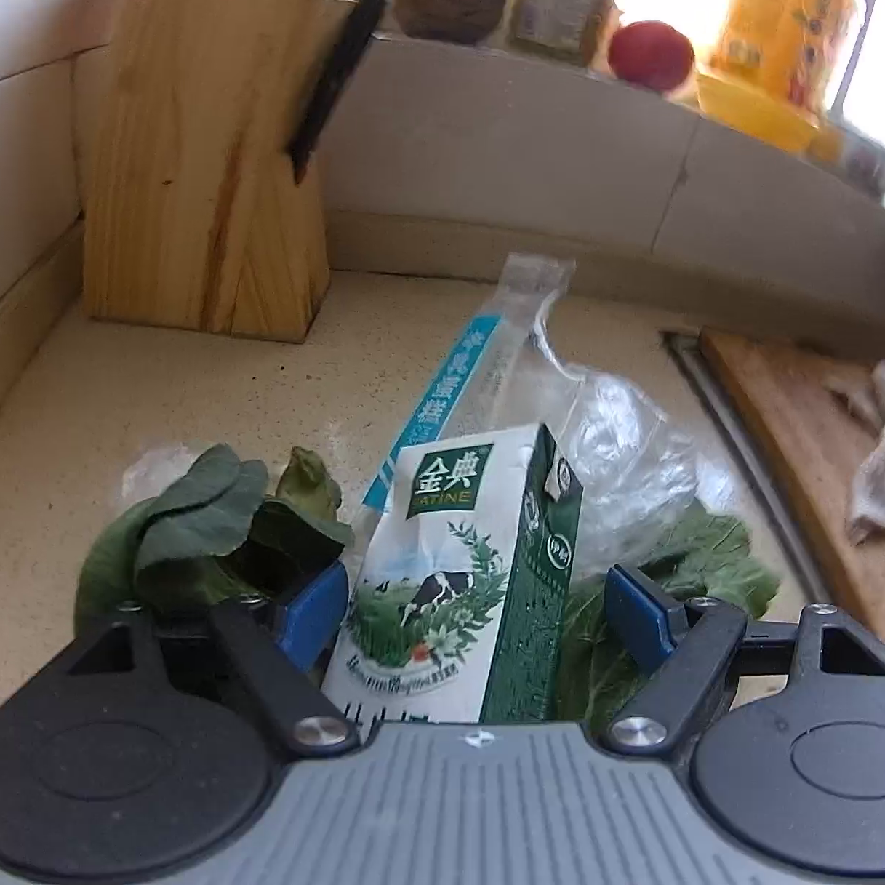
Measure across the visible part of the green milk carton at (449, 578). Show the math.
Physical size ≈ 5.5 cm
Edges: (363, 565), (565, 596)
Apparent size = √((565 - 363)² + (596 - 565)²) = 204 px
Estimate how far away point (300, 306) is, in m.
0.30
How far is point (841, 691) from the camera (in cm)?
5.8
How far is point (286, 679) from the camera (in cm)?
6.9
